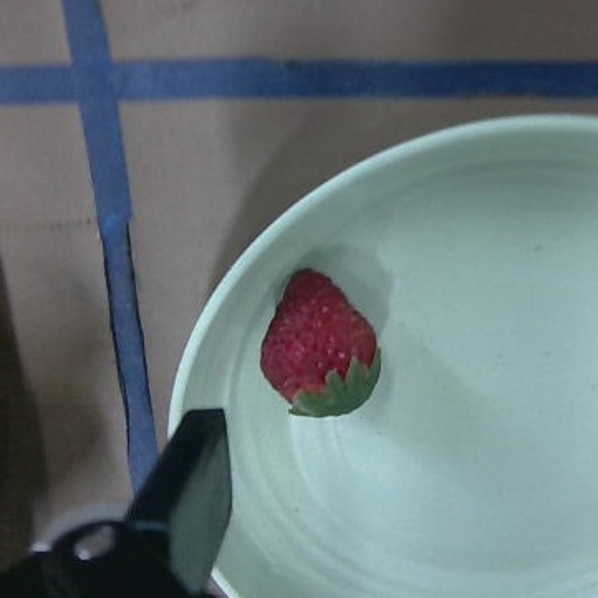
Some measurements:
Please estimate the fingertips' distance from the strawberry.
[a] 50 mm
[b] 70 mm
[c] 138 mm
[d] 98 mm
a
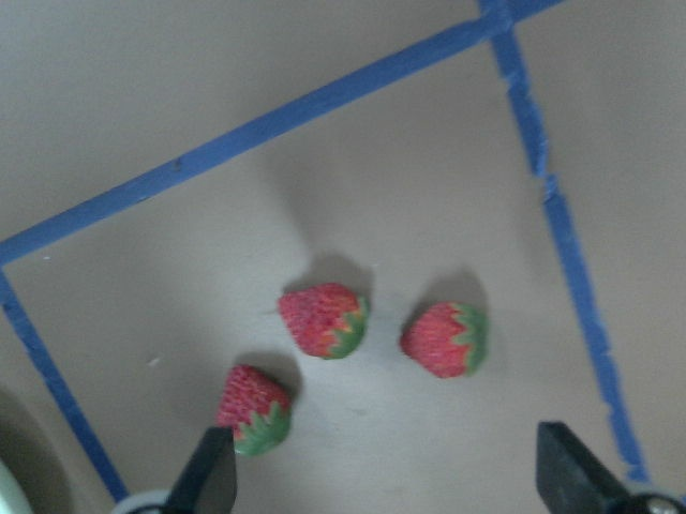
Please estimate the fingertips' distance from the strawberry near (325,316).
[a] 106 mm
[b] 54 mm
b
